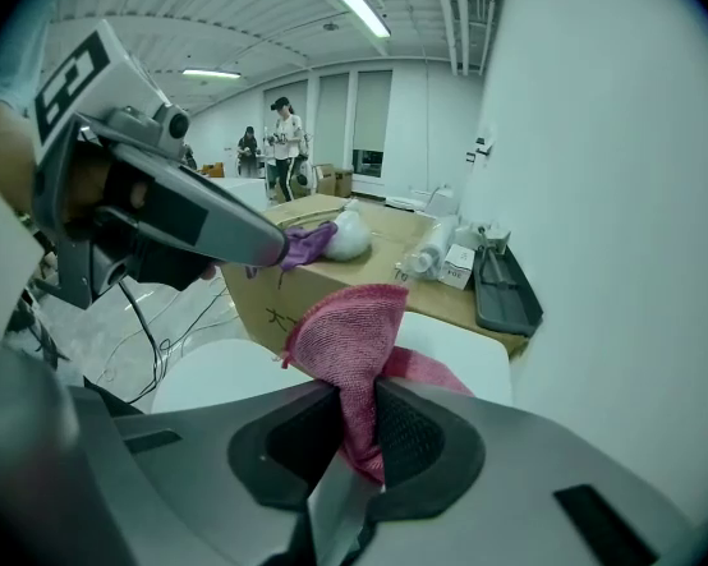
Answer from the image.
1. Give me the range from the camera to point (413, 155). In millimeters, please. Just the number.
3006
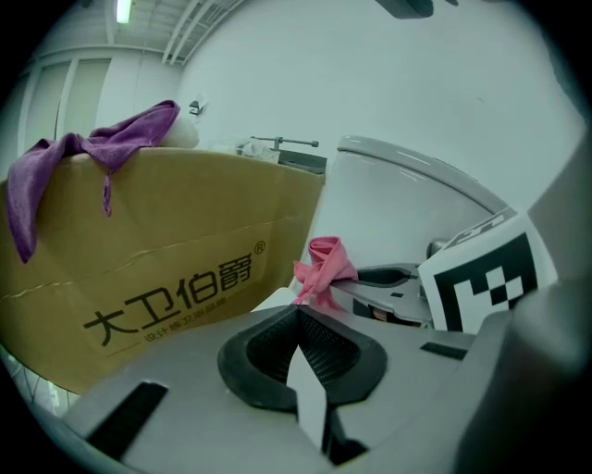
2. Give me the range from the camera to point (191, 234). In millimeters, please. Just the number.
177
